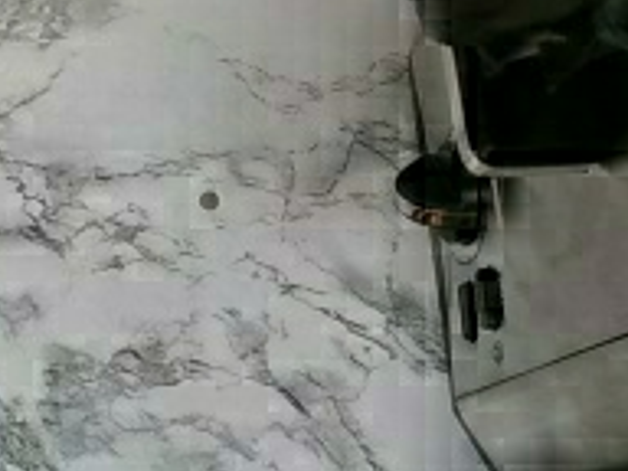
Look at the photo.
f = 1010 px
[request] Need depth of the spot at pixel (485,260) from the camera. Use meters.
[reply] Approximately 0.257 m.
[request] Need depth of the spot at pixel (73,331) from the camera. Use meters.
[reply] Approximately 0.295 m.
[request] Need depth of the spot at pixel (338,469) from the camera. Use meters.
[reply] Approximately 0.297 m.
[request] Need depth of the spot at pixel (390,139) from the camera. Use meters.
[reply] Approximately 0.328 m.
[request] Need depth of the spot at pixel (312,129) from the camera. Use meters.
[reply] Approximately 0.324 m.
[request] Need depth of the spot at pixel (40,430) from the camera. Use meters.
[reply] Approximately 0.286 m.
